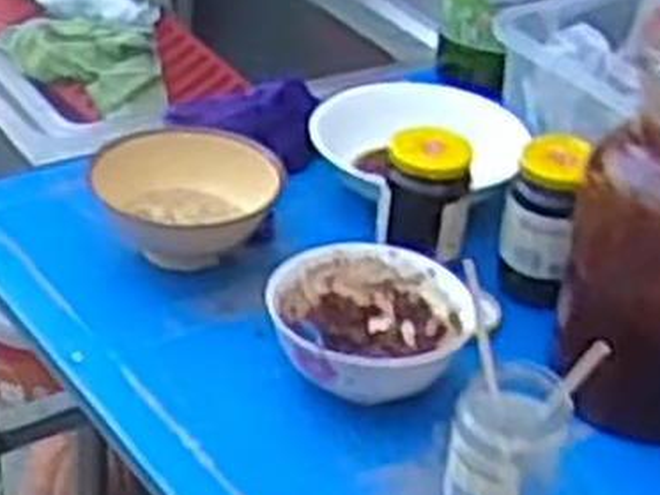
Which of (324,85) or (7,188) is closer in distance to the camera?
(7,188)

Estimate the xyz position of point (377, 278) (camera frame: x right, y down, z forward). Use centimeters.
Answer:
(3.6, 2.3, 103.1)

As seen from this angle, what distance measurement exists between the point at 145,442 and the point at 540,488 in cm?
26.7

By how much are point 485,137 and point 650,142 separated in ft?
1.010

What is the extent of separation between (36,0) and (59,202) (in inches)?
20.05

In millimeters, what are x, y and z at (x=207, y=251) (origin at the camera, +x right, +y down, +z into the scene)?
(-98, 4, 1089)

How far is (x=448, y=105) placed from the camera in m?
1.197

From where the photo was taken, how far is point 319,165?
118.8cm

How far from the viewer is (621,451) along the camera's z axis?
94.9 centimetres

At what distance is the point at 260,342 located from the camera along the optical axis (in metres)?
1.021

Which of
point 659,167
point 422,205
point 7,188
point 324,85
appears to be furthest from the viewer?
point 324,85

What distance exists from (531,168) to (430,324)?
150mm

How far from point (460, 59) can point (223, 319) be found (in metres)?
0.476

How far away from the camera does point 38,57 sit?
1550 millimetres

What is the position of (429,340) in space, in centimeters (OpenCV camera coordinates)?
(7.3, 6.8, 100.7)

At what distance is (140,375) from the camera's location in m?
0.983

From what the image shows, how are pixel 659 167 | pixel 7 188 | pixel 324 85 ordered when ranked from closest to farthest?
pixel 659 167
pixel 7 188
pixel 324 85

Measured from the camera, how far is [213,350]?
1.011m

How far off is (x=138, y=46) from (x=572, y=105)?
0.613 m

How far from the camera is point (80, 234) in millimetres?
1133

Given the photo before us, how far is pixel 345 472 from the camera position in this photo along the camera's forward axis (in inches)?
35.77

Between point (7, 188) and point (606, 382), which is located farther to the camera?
point (7, 188)

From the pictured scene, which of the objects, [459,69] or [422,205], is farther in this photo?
[459,69]
